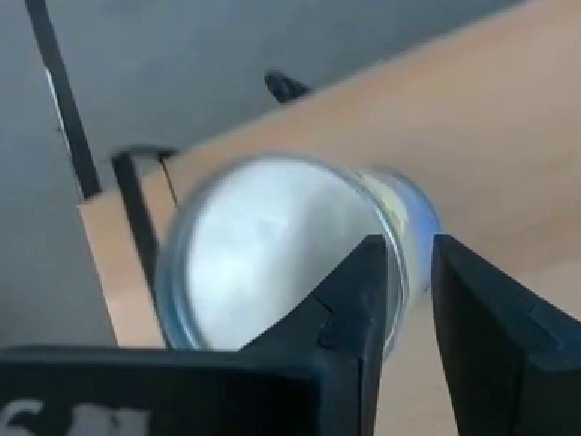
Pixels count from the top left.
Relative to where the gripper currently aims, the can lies 32 mm to the left and 1 mm up.
